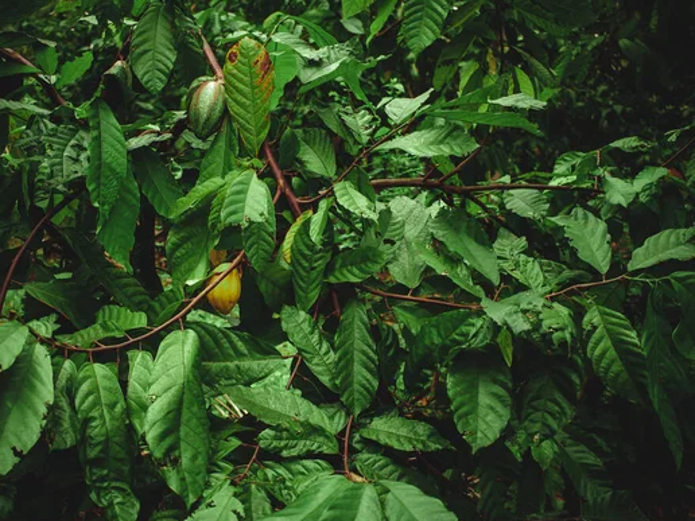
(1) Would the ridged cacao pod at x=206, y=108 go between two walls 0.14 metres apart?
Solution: yes
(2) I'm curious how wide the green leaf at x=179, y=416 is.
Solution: Maybe 0.10 metres.
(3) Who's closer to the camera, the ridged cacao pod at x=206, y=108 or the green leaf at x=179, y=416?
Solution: The closer one is the green leaf.
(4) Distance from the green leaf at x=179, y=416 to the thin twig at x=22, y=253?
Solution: My estimate is 0.47 metres.
